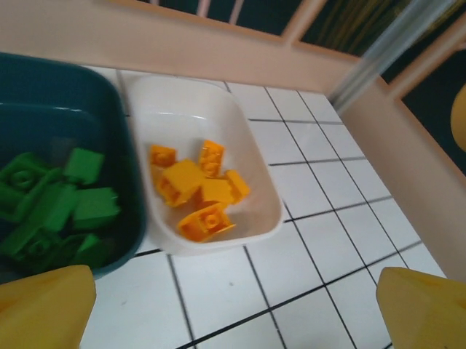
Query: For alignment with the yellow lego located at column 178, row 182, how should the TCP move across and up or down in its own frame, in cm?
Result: 5.8 cm left / 6.7 cm down
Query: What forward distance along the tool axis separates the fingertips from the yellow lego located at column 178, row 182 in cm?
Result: 19.7 cm
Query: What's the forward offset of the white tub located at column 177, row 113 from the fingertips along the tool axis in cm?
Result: 36.6 cm
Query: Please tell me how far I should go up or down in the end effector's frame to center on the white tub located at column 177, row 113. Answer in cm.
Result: 3.6 cm down
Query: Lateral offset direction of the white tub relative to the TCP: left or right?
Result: Left
